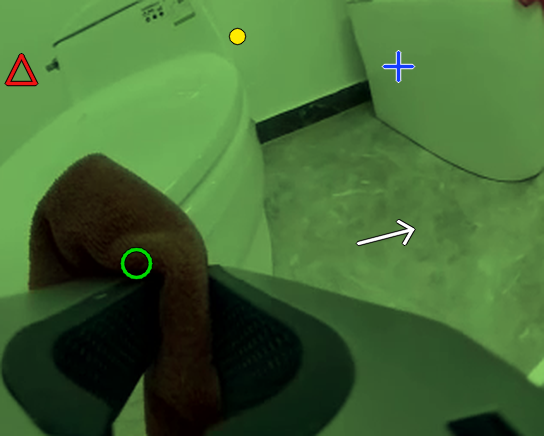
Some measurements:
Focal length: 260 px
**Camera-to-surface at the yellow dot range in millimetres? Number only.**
730

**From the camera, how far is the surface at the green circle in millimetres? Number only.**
88

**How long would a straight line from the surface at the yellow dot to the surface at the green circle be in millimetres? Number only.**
891

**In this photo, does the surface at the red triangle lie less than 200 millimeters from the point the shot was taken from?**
No.

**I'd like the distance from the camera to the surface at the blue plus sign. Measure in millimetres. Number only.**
667

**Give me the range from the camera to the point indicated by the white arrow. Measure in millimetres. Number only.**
599

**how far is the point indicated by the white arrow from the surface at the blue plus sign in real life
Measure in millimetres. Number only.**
446

